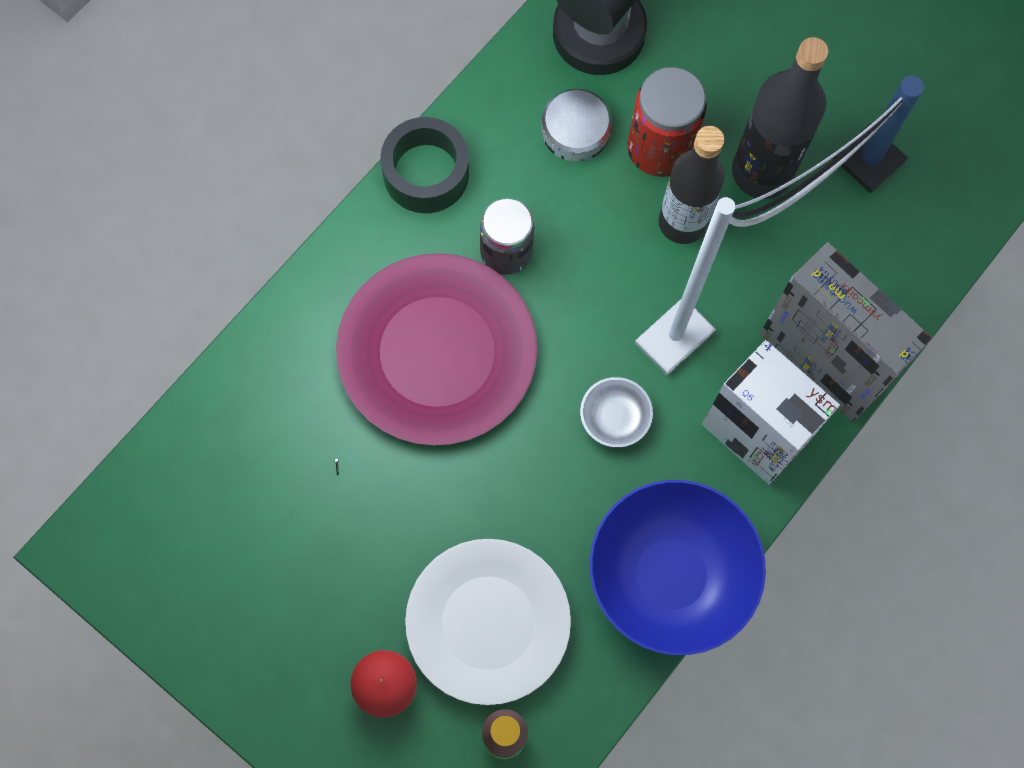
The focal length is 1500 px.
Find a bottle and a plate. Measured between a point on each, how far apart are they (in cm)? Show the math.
Bottle: pixel (782, 124), depth ≈ 164.5 cm
Plate: pixel (488, 621), depth ≈ 167.9 cm
Difference in the image plane ≈ 63.9 cm
Depth difference = 167.9 - 164.5 = 3.4 cm
Straight-line distance = sqrt(difference in the image plane^2 + depth difference^2) = sqrt(63.9^2 + 3.4^2) = 64.0 cm
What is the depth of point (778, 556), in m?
2.666
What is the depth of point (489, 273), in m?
1.779
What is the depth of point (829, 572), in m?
2.660
